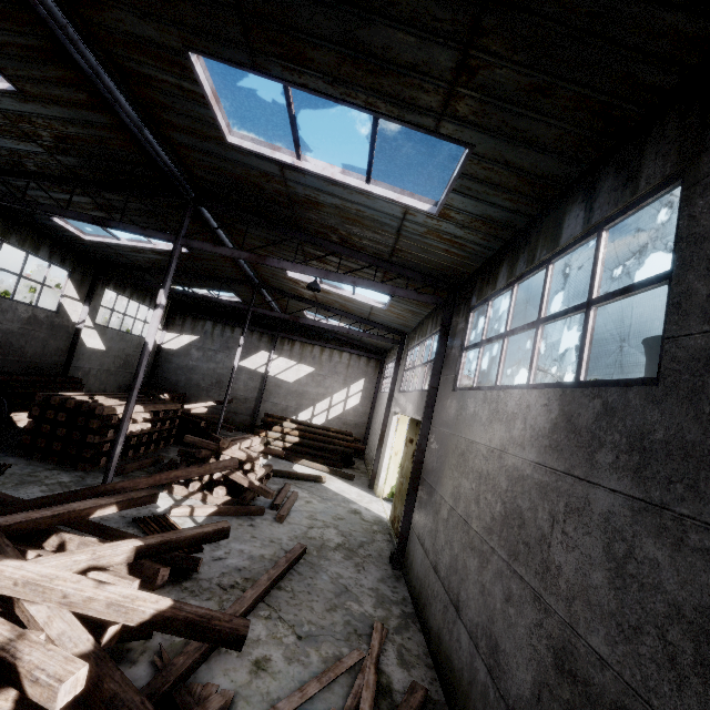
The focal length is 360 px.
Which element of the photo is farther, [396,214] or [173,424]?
[173,424]

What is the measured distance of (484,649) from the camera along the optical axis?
4.66m

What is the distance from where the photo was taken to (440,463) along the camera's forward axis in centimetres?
812

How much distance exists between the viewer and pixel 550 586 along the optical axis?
3.71 meters

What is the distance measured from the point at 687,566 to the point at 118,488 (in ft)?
26.1

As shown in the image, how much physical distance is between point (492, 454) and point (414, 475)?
166 inches

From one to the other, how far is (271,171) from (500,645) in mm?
8930

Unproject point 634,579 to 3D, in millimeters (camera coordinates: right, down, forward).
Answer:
(2210, 1780, 2812)

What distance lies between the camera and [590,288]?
169 inches

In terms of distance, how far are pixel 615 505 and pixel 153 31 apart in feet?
26.7

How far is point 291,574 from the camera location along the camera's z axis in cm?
794

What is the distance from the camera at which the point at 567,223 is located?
5047 mm

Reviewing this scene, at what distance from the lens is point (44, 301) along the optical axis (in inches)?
1821

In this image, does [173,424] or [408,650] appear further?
[173,424]

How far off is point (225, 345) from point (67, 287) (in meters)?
10.3

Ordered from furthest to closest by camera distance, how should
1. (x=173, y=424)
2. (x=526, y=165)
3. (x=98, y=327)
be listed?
1. (x=98, y=327)
2. (x=173, y=424)
3. (x=526, y=165)

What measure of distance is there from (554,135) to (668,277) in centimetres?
254

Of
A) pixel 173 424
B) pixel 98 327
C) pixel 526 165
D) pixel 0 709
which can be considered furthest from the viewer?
pixel 98 327

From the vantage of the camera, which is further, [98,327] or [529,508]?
[98,327]

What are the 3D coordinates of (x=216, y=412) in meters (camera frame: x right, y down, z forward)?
(-9.74, 4.03, 25.03)

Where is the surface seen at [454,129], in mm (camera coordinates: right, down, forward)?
(1396, -3175, 4992)

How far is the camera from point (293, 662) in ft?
17.8

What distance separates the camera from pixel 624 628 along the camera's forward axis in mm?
2801
